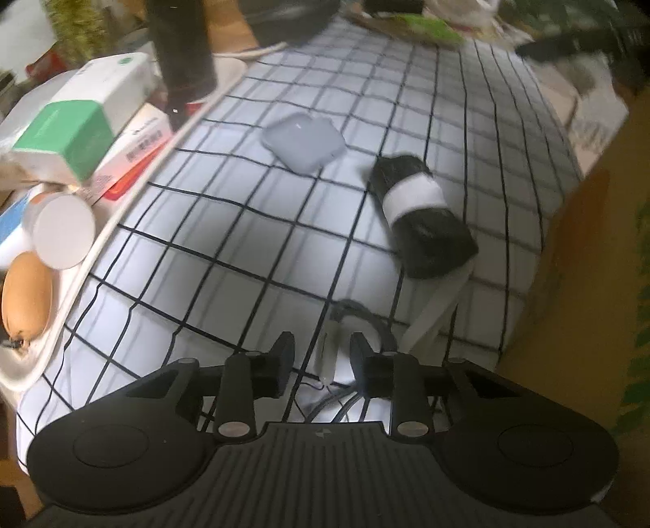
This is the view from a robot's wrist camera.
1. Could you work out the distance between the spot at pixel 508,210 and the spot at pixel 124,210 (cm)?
roughly 32.2 centimeters
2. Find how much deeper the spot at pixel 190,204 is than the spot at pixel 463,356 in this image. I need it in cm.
roughly 4.5 centimeters
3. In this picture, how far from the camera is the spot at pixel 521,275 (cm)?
roughly 19.7 centimeters
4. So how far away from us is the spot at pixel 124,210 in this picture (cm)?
roughly 19.9 centimeters
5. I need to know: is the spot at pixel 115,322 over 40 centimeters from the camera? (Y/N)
N
